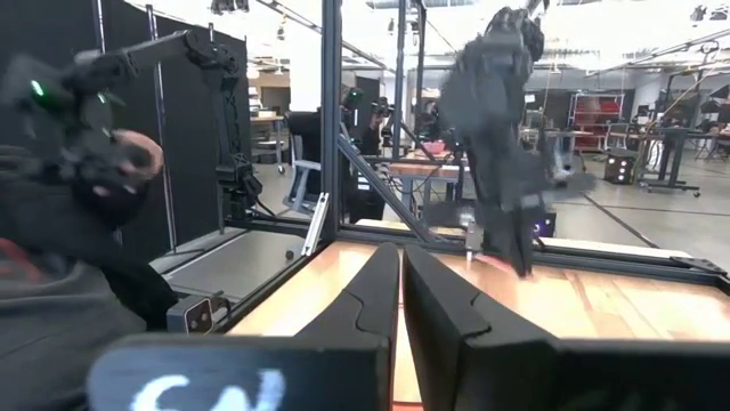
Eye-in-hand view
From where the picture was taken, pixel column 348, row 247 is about 83.5 centimetres away.
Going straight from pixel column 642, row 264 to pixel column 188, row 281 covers 228.0 centimetres.
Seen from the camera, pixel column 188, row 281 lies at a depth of 227.9 centimetres.
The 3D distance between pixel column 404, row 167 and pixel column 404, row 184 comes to 9.9 centimetres.
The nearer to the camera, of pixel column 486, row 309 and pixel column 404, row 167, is pixel column 486, row 309.
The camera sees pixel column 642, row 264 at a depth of 70.3 centimetres.
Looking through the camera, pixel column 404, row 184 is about 214.1 centimetres away.
